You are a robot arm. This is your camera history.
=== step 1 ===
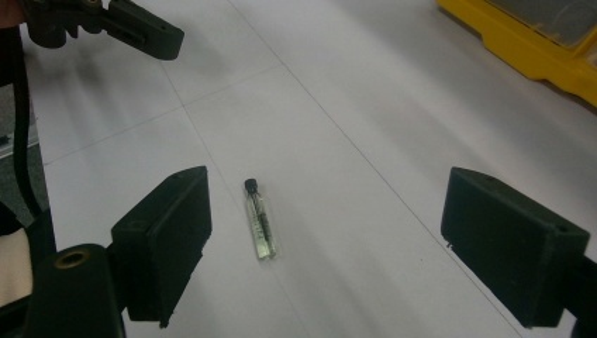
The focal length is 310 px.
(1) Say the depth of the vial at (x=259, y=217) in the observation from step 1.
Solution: Approximately 0.187 m.
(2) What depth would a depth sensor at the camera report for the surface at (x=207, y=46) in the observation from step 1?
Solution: Approximately 0.283 m.
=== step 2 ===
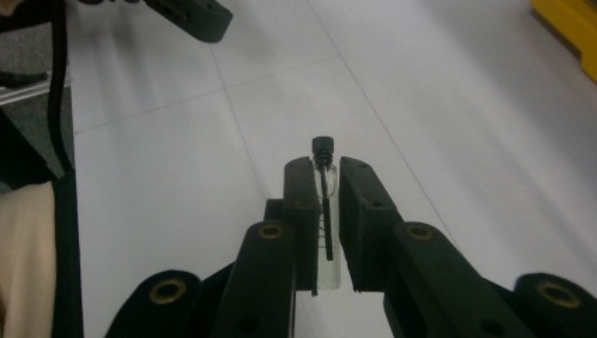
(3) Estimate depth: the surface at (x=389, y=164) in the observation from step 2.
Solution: Approximately 0.197 m.
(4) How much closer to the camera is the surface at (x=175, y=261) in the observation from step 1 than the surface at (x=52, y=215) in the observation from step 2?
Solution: 0.200 m.
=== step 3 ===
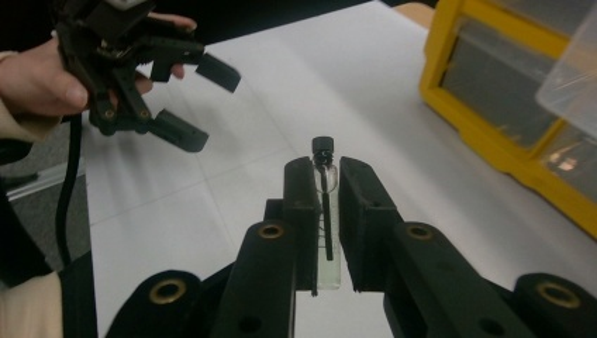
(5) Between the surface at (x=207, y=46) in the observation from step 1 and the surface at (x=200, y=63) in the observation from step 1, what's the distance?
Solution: Approximately 0.023 m.
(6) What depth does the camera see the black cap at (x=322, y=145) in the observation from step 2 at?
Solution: Approximately 0.090 m.
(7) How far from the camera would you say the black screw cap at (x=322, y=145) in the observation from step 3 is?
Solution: Approximately 0.091 m.
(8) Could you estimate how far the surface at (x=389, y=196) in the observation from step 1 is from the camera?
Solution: Approximately 0.201 m.
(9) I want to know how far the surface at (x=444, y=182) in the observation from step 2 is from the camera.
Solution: Approximately 0.192 m.
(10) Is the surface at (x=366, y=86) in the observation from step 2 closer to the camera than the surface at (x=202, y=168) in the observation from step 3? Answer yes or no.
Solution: Yes.
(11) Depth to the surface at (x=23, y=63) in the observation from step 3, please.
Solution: Approximately 0.246 m.
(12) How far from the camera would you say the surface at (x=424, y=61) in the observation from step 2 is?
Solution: Approximately 0.235 m.
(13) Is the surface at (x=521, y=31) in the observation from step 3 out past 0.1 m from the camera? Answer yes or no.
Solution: Yes.
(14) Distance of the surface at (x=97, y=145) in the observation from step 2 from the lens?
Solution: Approximately 0.202 m.
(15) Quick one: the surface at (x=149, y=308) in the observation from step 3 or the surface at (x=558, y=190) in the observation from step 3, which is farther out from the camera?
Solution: The surface at (x=558, y=190) in the observation from step 3.
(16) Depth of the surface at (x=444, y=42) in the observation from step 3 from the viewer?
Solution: Approximately 0.294 m.
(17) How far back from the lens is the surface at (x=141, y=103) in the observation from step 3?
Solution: Approximately 0.227 m.
